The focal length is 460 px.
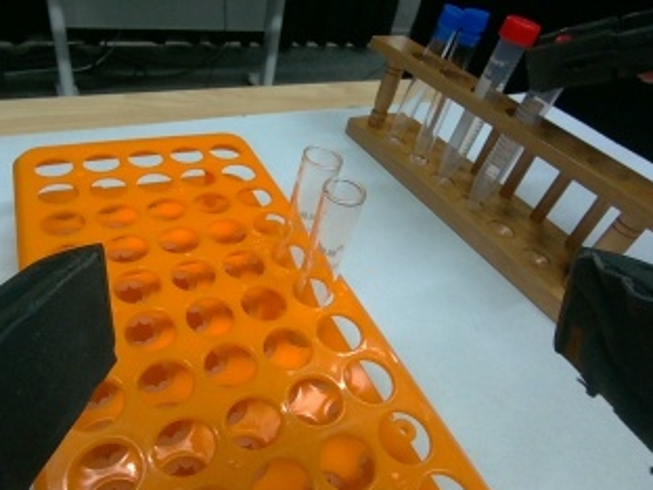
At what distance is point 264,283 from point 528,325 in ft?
0.571

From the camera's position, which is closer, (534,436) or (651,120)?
(534,436)

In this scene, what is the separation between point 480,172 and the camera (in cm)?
32.7

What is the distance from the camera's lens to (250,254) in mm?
201

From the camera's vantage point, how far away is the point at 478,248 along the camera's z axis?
0.321 meters

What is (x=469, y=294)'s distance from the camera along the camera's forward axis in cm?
28.8

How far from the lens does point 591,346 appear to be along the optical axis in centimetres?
8.0

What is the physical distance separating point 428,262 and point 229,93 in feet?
0.967

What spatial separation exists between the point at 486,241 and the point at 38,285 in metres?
0.290

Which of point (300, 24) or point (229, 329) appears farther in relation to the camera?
point (300, 24)

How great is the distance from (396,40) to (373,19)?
243.5 cm

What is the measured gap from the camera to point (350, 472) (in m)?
0.143

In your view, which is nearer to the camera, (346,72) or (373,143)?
(373,143)

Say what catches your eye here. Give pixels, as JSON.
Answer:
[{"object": "wooden rack", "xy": [568, 204]}]

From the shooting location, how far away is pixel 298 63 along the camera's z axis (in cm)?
223.3

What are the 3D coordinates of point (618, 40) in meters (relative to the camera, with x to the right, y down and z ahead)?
(0.141, -0.099, 0.231)

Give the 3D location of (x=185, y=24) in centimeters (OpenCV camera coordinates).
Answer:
(-50.7, -79.0, 158.6)

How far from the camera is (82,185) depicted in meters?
0.210
